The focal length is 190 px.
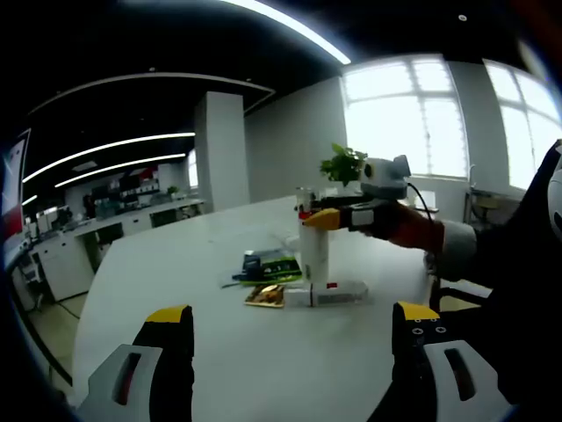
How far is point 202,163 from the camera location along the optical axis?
274.3cm

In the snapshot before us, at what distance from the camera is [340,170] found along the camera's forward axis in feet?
3.518

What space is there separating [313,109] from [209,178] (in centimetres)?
202.7

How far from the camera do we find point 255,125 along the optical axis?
142.89 inches

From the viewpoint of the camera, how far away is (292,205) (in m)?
1.119

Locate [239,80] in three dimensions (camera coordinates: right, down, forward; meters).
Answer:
(-0.817, -2.268, 2.275)

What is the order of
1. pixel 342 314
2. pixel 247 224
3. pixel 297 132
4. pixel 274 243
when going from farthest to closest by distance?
pixel 297 132
pixel 247 224
pixel 274 243
pixel 342 314

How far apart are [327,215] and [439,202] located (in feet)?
7.888

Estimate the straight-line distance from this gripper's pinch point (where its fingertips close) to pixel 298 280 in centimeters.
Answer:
21.6

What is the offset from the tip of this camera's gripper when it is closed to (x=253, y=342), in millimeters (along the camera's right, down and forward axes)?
(-43, 98, 68)

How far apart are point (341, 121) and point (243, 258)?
2701 mm

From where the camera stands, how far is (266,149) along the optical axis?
11.743ft

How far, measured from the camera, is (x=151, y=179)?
13.427 feet

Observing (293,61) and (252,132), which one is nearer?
(293,61)

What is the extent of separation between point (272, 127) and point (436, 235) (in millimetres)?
3681

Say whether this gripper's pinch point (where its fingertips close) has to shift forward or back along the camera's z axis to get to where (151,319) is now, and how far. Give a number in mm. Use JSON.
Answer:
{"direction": "back", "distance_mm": 53}

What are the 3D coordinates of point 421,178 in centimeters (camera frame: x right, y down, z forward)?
(166.6, -55.8, 190.1)

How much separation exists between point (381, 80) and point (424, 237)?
2.794 meters

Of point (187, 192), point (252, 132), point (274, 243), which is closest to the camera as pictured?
point (274, 243)

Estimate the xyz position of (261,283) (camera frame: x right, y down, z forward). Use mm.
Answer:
(-53, 112, 324)

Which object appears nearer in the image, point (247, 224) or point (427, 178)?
point (247, 224)

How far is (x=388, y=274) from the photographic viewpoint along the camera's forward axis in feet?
1.004

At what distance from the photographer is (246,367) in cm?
15.3

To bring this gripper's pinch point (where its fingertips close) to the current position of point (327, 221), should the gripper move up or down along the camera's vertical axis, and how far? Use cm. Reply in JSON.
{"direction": "up", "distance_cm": 5.0}

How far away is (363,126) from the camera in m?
2.259

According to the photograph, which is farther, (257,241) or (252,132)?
(252,132)

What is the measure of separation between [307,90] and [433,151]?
2225 mm
